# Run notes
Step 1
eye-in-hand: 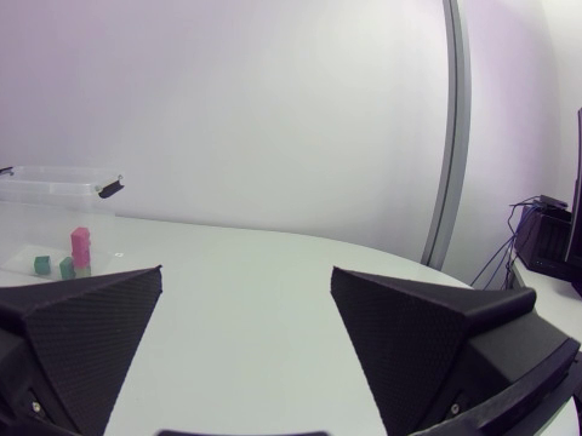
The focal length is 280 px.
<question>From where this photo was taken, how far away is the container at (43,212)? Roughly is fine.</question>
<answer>29 centimeters.</answer>
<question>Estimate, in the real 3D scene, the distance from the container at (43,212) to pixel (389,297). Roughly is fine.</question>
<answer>45 centimeters.</answer>
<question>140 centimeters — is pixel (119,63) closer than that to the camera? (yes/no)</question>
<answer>Yes.</answer>
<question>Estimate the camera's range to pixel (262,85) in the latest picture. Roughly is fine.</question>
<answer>71 centimeters.</answer>
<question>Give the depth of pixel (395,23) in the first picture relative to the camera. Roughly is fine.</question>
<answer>71 centimeters.</answer>
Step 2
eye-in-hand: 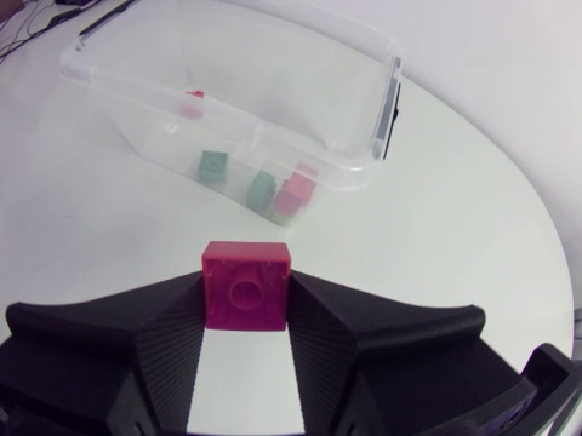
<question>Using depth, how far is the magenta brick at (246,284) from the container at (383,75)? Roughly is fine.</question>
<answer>23 centimeters.</answer>
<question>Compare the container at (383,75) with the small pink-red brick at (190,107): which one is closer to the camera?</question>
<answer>The small pink-red brick.</answer>
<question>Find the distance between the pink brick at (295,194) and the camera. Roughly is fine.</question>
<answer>22 centimeters.</answer>
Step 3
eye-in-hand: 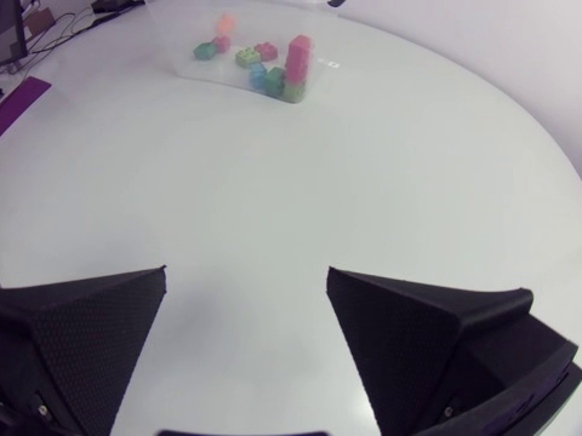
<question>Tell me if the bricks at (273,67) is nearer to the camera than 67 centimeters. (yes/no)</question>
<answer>Yes.</answer>
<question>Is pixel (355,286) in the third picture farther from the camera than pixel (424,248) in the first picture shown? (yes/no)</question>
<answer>No.</answer>
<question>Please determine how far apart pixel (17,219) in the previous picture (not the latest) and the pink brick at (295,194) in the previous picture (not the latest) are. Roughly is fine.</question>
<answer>39 centimeters.</answer>
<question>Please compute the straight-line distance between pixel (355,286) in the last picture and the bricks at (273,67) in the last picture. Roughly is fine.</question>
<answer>32 centimeters.</answer>
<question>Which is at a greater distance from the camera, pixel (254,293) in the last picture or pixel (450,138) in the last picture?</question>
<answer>Pixel (450,138) in the last picture.</answer>
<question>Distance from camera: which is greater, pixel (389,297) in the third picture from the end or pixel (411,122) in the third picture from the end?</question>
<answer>Pixel (411,122) in the third picture from the end.</answer>
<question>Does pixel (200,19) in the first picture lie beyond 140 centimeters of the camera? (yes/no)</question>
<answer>No.</answer>
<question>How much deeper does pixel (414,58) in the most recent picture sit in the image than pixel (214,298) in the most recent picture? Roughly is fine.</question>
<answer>24 centimeters.</answer>
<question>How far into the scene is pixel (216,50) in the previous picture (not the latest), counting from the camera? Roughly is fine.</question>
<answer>29 centimeters.</answer>
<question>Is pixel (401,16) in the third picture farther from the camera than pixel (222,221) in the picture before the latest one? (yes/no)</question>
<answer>Yes.</answer>
